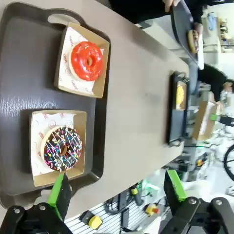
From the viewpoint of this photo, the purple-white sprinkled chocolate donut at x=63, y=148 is 13.3 inches away.
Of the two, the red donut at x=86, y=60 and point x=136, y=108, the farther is point x=136, y=108.
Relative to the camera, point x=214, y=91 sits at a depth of 99.3 inches.
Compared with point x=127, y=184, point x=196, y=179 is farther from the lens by 72.6 inches.
